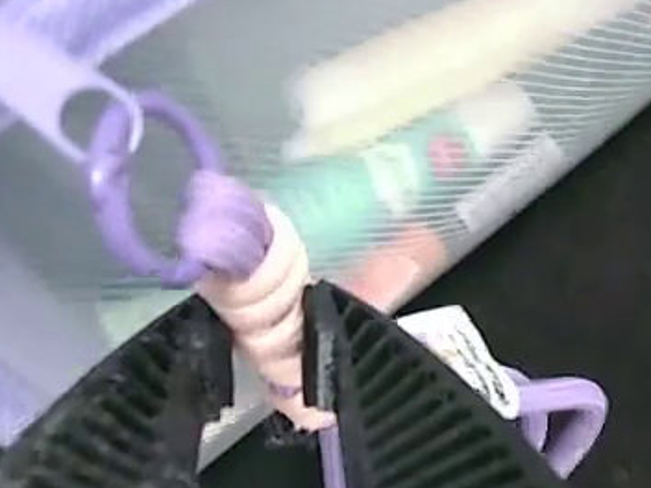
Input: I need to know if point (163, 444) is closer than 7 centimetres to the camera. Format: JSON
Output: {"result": false}
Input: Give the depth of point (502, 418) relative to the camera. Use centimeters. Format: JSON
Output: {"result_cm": 10.6}
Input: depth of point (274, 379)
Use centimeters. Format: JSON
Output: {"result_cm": 14.1}
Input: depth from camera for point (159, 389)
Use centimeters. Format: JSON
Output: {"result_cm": 11.5}
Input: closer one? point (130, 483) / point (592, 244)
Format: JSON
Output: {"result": "point (130, 483)"}
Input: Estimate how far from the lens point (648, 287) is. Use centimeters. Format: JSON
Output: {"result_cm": 22.8}
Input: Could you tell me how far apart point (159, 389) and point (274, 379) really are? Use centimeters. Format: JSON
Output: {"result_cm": 2.9}
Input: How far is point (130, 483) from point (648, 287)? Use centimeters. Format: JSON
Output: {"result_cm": 17.1}
